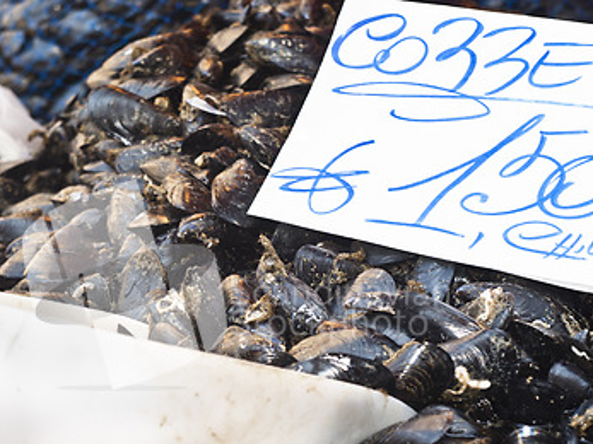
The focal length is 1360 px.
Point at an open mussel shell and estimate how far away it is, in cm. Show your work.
Pixel: (421, 373)
Edges: (390, 391), (448, 356)
Size in pixels = √((448 - 390)² + (391 - 356)²) = 68 px
True size ≈ 3.4 cm
Depth = focal length × true size / size in pixels = 1360 × 3.4 / 68 = 68.0 cm
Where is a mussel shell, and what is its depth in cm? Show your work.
Pixel: (530, 306)
Edges: (462, 286), (585, 325)
Size in pixels = √((585 - 462)² + (325 - 286)²) = 129 px
True size ≈ 7.0 cm
Depth = focal length × true size / size in pixels = 1360 × 7.0 / 129 = 73.8 cm
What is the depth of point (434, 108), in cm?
83.0
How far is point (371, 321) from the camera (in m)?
0.735
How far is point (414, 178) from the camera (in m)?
0.807
